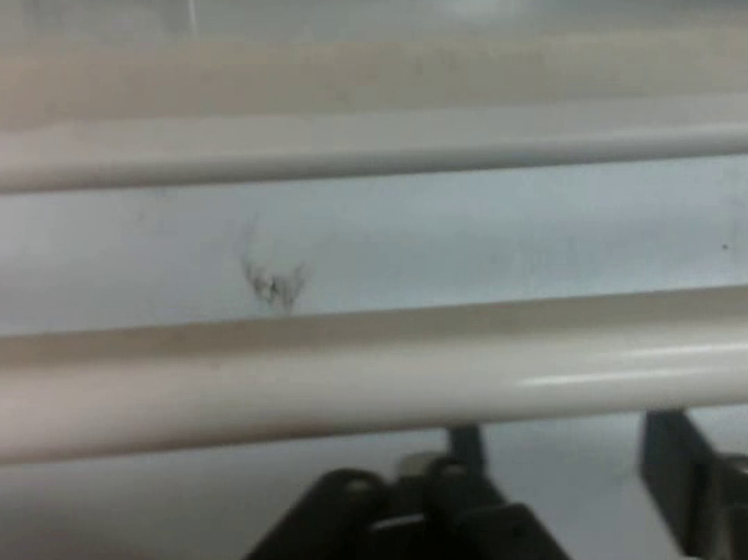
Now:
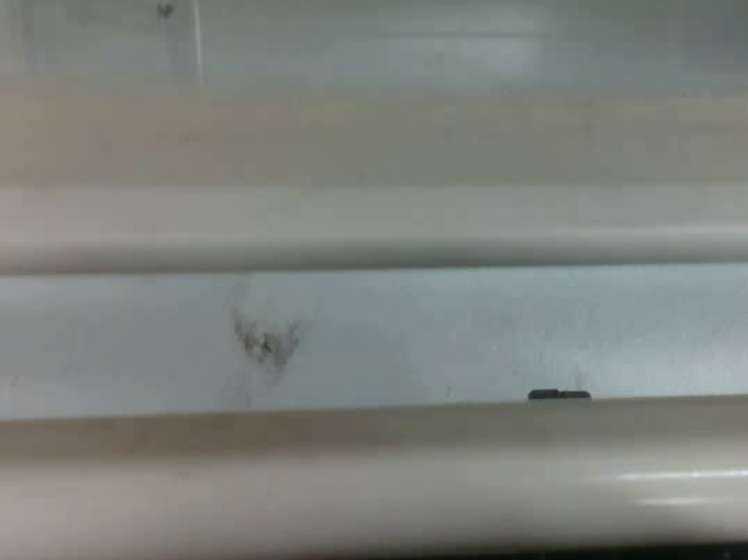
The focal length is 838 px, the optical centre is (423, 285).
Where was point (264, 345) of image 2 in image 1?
[273, 287]
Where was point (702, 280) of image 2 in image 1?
[675, 212]
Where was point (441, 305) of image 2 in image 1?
[434, 246]
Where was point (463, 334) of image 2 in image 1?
[455, 271]
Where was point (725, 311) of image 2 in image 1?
[696, 241]
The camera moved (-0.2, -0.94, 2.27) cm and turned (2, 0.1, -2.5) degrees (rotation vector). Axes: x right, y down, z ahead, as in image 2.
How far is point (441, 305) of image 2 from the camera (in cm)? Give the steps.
Match in image 1: (434, 246)
Lens distortion: small
With the camera's turn undone = (434, 246) rotated by (-2, -0.1, 2.5) degrees = (434, 276)
Disparity in y = 276 - 305 = -29 px
Pixels from centre = 276 - 285 = -9 px
Depth = (focal length * move down - pixels from centre * move ahead) / disparity = (838 * (-0.94) - (-9) * 2.27) / (-29) = (-787.72 - (-20.43)) / (-29) = -767.29 / (-29) = 26.5 cm
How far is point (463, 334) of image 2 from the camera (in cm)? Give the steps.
Match in image 1: (455, 271)
Lens distortion: small
With the camera's turn undone = (455, 271) rotated by (-2, -0.1, 2.5) degrees = (453, 302)
Disparity in y = 302 - 334 = -32 px
Pixels from centre = 302 - 285 = 17 px
Depth = (focal length * move down - pixels from centre * move ahead) / disparity = (838 * (-0.94) - 17 * 2.27) / (-32) = (-787.72 - 38.59) / (-32) = -826.31 / (-32) = 25.8 cm
